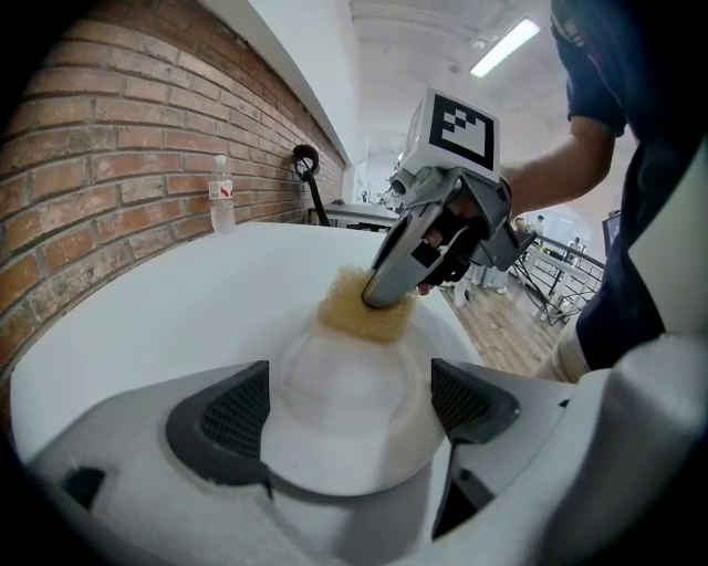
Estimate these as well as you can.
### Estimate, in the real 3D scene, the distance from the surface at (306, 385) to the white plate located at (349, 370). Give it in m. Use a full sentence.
The surface at (306, 385) and the white plate located at (349, 370) are 0.032 metres apart.

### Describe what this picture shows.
A person uses a hand-held gripper to press a yellowish sponge on a white plate over a white table, next to a brick wall.

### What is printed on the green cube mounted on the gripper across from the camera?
The cube is white, not green; it has a black and white square marker.

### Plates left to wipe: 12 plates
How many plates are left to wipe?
12 plates

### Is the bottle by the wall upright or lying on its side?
Upright

